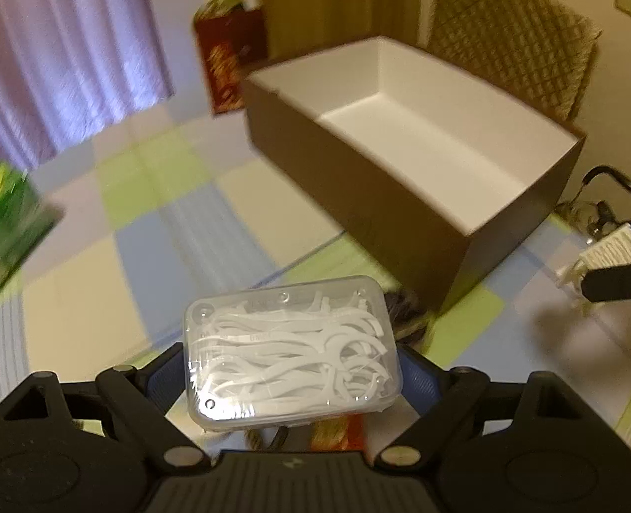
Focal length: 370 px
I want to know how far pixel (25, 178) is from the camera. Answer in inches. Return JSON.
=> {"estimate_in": 13.7}
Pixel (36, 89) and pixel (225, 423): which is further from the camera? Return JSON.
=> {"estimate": "pixel (36, 89)"}
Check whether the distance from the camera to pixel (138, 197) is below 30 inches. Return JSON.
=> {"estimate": true}
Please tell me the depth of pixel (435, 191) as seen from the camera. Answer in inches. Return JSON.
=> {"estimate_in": 16.6}
